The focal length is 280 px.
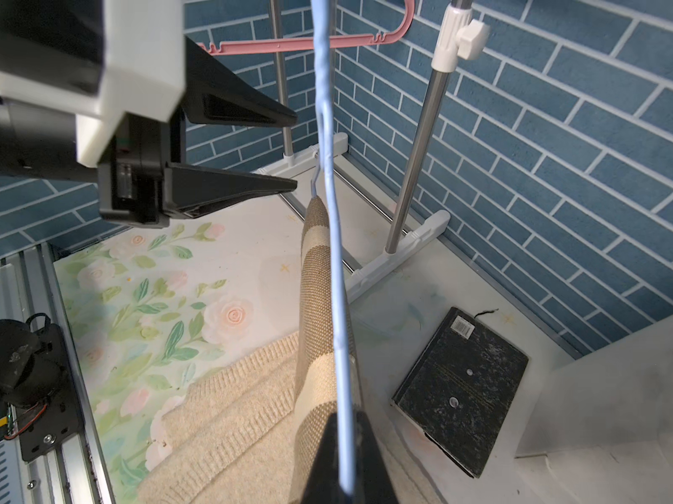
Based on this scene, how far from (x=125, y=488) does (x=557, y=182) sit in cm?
76.9

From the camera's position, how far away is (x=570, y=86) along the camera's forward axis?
1.278 ft

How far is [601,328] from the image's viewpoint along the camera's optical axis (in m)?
0.490

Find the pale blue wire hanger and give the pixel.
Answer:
[326,175]

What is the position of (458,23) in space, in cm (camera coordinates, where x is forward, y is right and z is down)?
(28.3, 12.0, -20.9)

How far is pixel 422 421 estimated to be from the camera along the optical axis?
0.429m

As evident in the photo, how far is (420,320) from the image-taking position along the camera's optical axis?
1.799 ft

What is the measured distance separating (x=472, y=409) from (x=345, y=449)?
1.533 ft

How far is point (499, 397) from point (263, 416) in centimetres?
37.8

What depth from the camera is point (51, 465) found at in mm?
399

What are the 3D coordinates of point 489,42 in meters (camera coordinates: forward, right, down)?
(0.446, 0.238, -0.303)

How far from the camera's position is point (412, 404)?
44.3 centimetres

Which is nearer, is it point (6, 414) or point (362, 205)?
point (6, 414)

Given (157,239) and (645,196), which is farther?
(157,239)

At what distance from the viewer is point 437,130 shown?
0.588 meters

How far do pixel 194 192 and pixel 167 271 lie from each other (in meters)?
0.504

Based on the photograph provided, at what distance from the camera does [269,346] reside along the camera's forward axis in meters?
0.505

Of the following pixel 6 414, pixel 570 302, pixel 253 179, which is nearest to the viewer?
pixel 253 179
